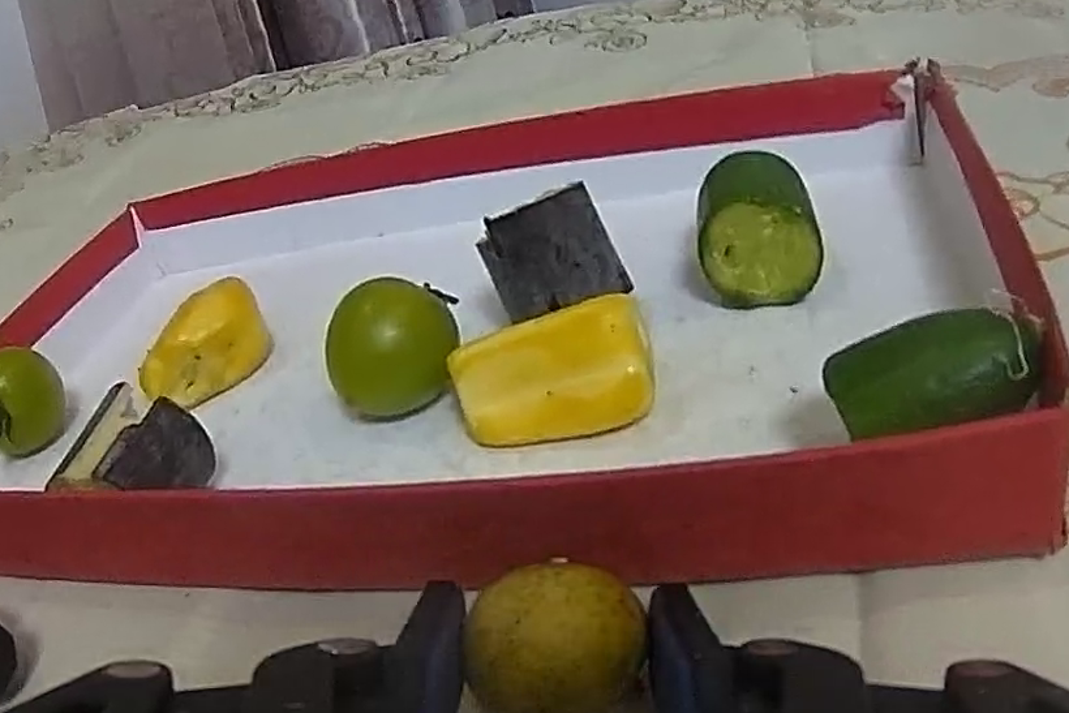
How far does the camera sit from the green round fruit at [391, 333]? I need it in cm. -> 24.4 centimetres
Is the tray nearer to the camera than the yellow chunk at [572, 373], or the other way round? -> The tray
Does the yellow chunk at [572, 373] fit in 1 centimetre of space side to side? -> No
From this photo, how wide is the green round fruit at [391, 333]? I need it in cm. -> 3.2 centimetres
How much length does the yellow chunk at [572, 373] have? I need it in cm. -> 4.7 centimetres
Give an estimate of the distance between the yellow chunk at [572, 373] and the green round fruit at [391, 333]. I need it in cm. -> 5.0 centimetres
